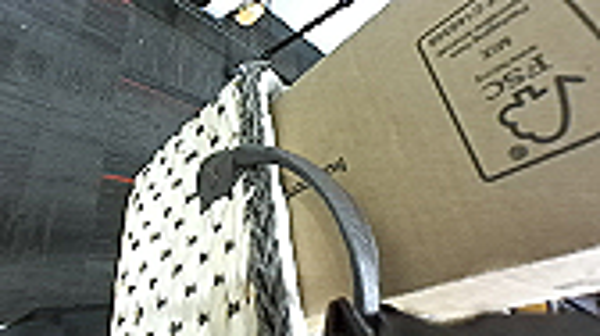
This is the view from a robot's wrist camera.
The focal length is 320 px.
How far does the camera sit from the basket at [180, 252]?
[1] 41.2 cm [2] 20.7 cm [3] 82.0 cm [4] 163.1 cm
2

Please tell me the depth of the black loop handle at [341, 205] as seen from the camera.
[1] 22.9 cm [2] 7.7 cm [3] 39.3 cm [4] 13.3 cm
4

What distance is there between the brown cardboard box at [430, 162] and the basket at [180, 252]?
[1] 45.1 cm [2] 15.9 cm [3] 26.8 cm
2

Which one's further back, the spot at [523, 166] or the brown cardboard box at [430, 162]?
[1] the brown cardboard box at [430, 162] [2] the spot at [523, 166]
1

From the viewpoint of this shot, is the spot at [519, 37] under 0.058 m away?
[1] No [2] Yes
1

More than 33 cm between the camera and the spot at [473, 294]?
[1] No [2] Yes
1

